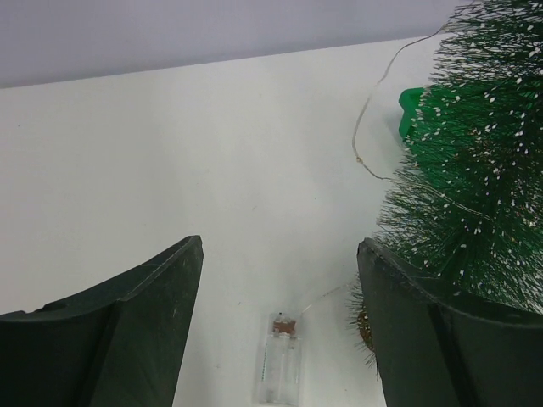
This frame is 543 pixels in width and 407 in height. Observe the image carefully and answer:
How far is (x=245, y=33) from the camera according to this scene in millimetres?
565

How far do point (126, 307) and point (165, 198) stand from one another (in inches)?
13.61

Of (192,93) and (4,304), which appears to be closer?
(4,304)

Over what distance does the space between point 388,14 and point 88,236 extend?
0.62m

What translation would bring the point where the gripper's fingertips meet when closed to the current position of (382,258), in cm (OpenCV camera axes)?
(3.6, 0.0, -3.5)

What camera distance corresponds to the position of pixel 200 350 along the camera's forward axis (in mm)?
308

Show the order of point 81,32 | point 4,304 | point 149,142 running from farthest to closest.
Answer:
point 81,32 → point 149,142 → point 4,304

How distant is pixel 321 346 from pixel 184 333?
0.22 meters

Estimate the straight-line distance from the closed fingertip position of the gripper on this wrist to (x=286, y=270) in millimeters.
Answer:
215

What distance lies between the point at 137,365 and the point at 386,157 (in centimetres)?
43.2

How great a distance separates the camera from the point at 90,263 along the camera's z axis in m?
0.36

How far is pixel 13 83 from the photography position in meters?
0.53

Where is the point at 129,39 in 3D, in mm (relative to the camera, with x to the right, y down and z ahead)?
(-233, -262, 522)

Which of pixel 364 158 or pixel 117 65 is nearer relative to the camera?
pixel 364 158

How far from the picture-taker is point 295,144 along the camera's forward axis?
467 millimetres

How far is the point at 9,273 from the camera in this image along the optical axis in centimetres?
34.6

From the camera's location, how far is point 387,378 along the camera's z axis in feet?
0.35

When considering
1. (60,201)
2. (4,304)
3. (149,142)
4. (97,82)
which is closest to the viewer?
(4,304)

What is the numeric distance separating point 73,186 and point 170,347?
384mm

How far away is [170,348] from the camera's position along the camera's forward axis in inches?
4.27

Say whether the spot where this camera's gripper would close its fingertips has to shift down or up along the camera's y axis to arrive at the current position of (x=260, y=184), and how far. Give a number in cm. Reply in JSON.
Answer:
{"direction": "up", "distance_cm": 4.4}

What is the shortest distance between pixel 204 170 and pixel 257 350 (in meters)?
0.23

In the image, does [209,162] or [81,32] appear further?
[81,32]

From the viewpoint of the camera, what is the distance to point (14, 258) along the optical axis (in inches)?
14.02

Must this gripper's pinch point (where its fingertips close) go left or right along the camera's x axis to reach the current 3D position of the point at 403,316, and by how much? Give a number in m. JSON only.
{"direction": "right", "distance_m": 0.035}

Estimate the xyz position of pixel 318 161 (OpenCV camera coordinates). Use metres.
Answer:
(0.058, -0.058, 0.450)

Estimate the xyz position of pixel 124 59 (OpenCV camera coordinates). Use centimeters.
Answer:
(-25.1, -24.0, 54.5)
